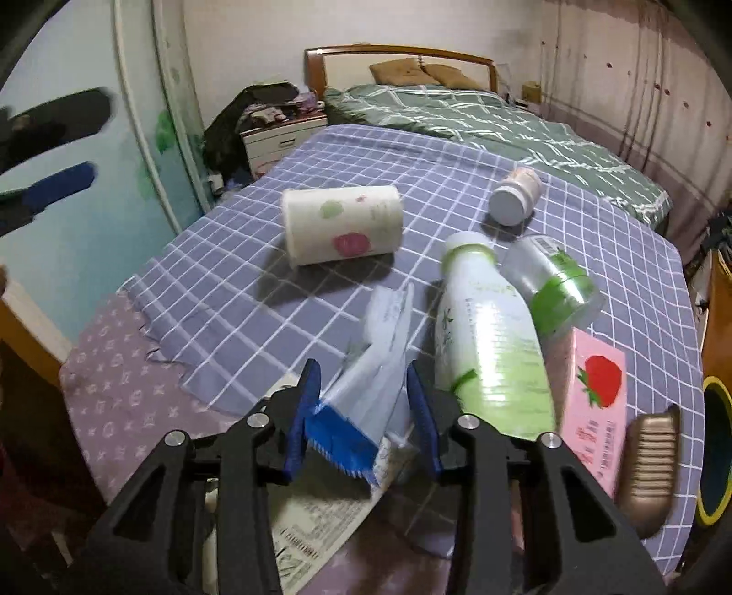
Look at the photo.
Question: how far the white paper cup at x=342, y=225 from the small white bottle at x=515, y=195
Answer: The distance of the white paper cup at x=342, y=225 from the small white bottle at x=515, y=195 is about 174 millimeters.

Question: Depth of the spot at x=142, y=345 from the viewer?
Answer: The spot at x=142, y=345 lies at roughly 177 millimeters from the camera.

Question: What's the range from the camera to the white paper cup at x=342, y=225?
Answer: From the lens, the white paper cup at x=342, y=225 is about 189 millimeters away.

Question: Which of the crumpled white-and-blue plastic wrapper at x=366, y=366 or the blue checked cloth at x=229, y=293 is the shorter distance from the camera?
Answer: Of the crumpled white-and-blue plastic wrapper at x=366, y=366 and the blue checked cloth at x=229, y=293, the camera is closer to the crumpled white-and-blue plastic wrapper.

Question: Is the small white bottle at x=515, y=195 farther from the camera than the white-green bottle at x=490, y=339?
Answer: yes

Question: The spot at x=176, y=93 or the pink strawberry carton at x=595, y=398, which one's closer?
Answer: For the pink strawberry carton at x=595, y=398 versus the spot at x=176, y=93, closer to the camera is the pink strawberry carton at x=595, y=398.

Question: Work out how far the spot at x=426, y=430 is from the camera's viewpoint.
Answer: The depth of the spot at x=426, y=430 is 78 millimeters.

Question: What distance separates the blue checked cloth at x=229, y=293 from the spot at x=142, y=345?
Answer: The 3D distance between the blue checked cloth at x=229, y=293 and the spot at x=142, y=345 comes to 92 millimeters.

